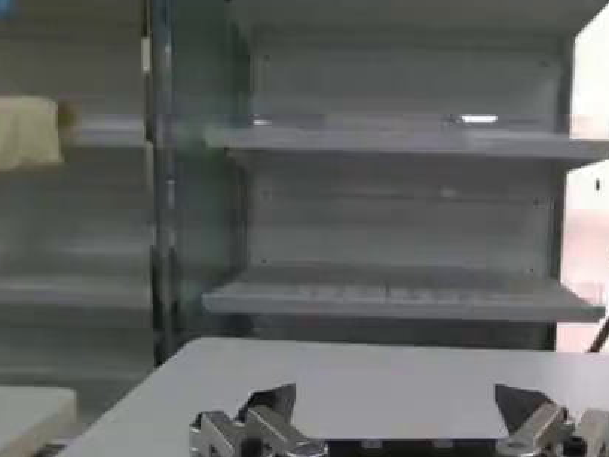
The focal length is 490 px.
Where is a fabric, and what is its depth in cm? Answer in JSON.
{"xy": [12, 123], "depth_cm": 103.6}
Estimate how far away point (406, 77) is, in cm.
139.1
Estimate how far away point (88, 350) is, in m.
1.485
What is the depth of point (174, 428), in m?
0.405
